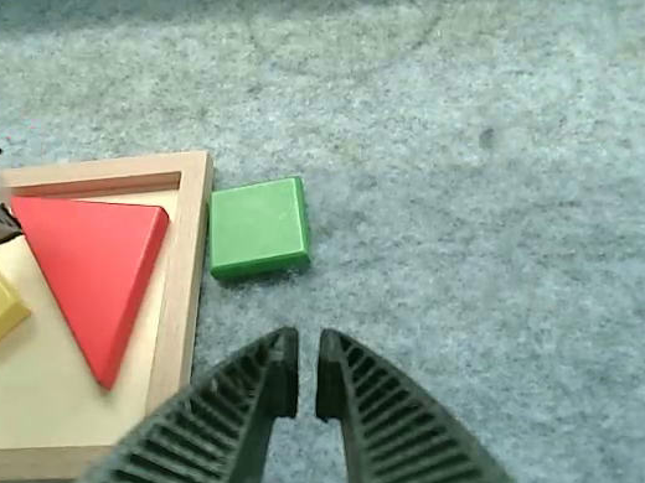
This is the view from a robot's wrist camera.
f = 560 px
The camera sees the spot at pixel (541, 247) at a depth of 0.189 m.
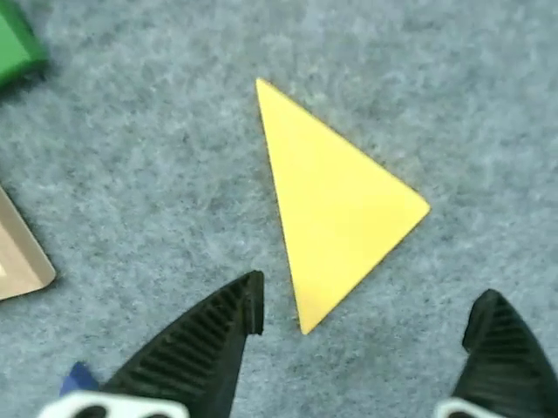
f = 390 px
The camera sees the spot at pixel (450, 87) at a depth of 0.118 m.
